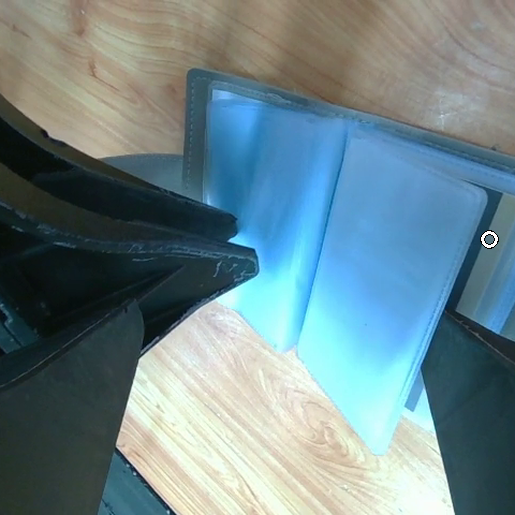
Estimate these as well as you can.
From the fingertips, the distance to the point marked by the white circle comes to 74 mm.
